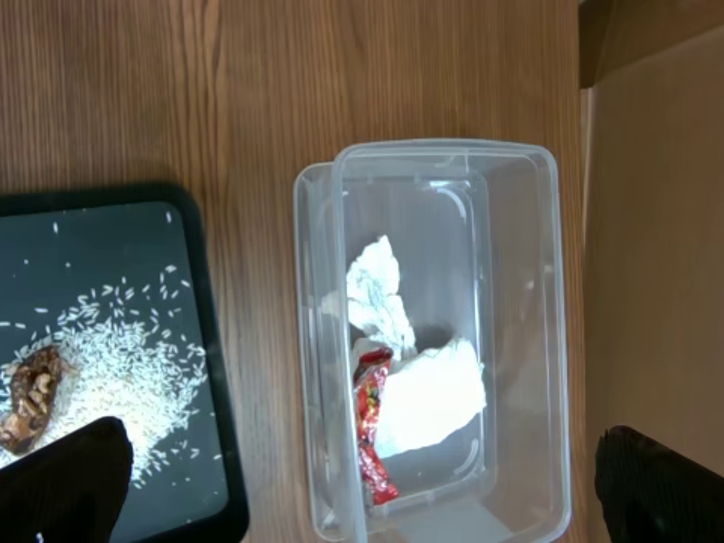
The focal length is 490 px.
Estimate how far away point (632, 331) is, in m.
0.517
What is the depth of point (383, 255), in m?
0.419
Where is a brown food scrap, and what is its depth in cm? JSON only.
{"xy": [38, 374], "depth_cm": 32.0}
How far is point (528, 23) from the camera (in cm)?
50.3
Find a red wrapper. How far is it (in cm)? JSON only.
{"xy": [373, 362], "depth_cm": 37.7}
